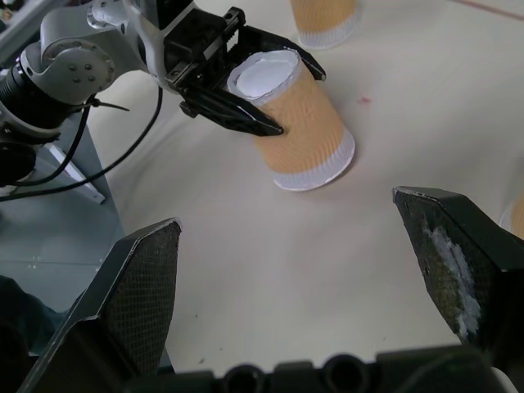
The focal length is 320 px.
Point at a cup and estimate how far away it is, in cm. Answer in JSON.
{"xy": [308, 132], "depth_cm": 23.4}
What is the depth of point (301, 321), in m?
0.220
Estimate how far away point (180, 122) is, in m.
0.381
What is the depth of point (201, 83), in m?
0.237
